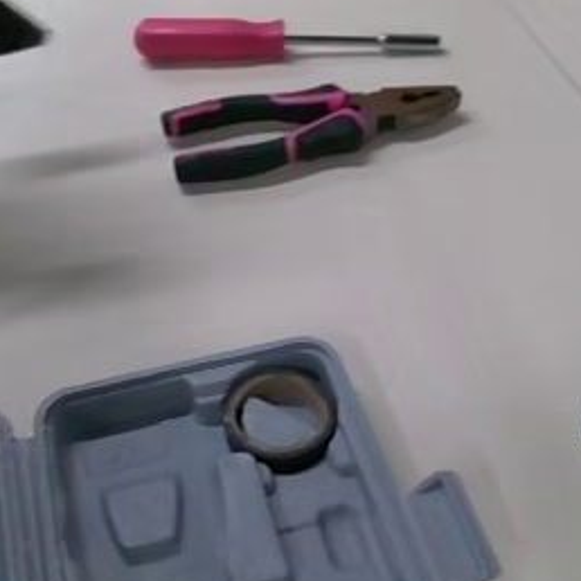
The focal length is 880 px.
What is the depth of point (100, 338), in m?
0.383
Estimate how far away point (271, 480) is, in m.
0.322
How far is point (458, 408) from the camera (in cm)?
35.1
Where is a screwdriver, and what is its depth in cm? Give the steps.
Position in the image: (163, 39)
Endpoints: (136, 41), (440, 41)
Size in pixels = 440 - 136 = 304 px
Physical size ~ 17.4 cm
Distance from the camera = focal length * physical size / size in pixels = 880 * 17.4 / 304 = 50.4 cm
